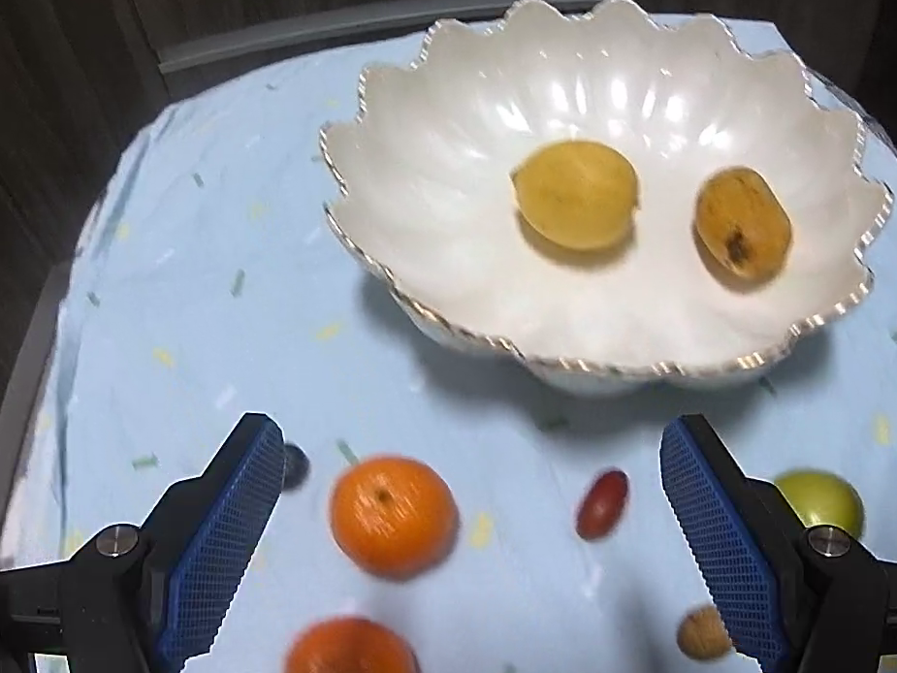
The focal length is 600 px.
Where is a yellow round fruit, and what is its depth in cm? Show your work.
Position in the image: (578, 194)
Edges: (518, 209), (637, 184)
Size in pixels = √((637 − 518)² + (209 − 184)²) = 122 px
True size ≈ 5.9 cm
Depth = focal length × true size / size in pixels = 600 × 5.9 / 122 = 29.0 cm
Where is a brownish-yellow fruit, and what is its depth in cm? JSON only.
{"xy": [740, 220], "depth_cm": 26.1}
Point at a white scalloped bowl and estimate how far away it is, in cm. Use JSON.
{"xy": [428, 159], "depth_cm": 33.8}
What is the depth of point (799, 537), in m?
0.072
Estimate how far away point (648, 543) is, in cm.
20.7
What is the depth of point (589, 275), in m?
0.292
